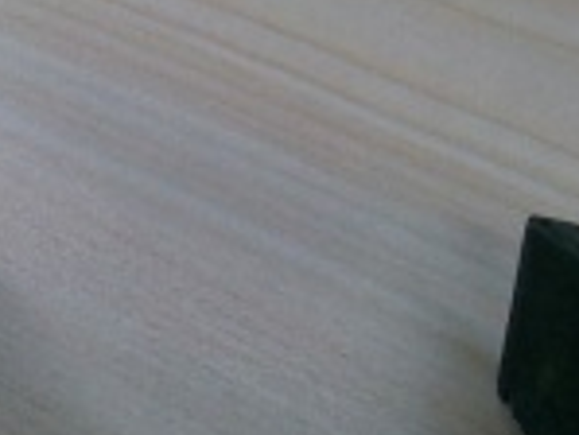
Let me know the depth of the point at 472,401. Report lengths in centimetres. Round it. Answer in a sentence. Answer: Its depth is about 11 cm.
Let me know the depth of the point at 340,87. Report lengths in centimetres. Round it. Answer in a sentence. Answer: Its depth is about 13 cm.
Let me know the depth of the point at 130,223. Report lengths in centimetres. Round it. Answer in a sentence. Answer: Its depth is about 11 cm.
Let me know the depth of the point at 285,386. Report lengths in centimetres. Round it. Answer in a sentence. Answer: Its depth is about 11 cm.
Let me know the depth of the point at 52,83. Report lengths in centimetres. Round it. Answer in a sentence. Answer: Its depth is about 12 cm.
